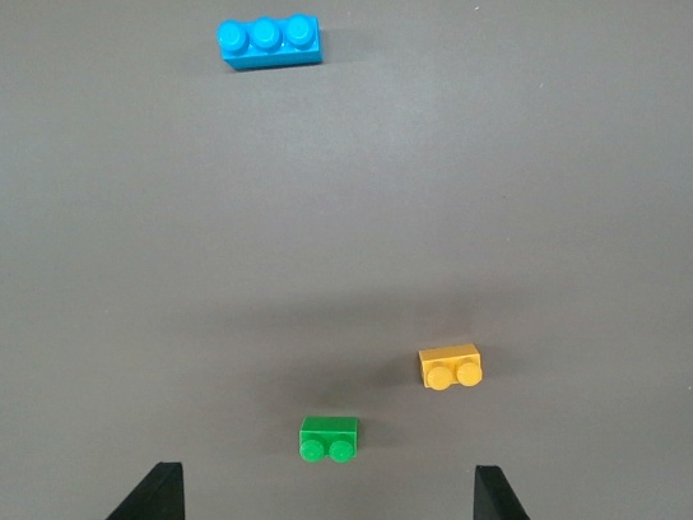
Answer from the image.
> To put the blue brick located at (263, 42) on the opposite side of the yellow block located at (447, 366) in the camera's view, should it be moved right or left?
Right
> If a crop box centered on the blue brick located at (263, 42) were slid until it was centered on the yellow block located at (447, 366), would it slide right or left?
Right
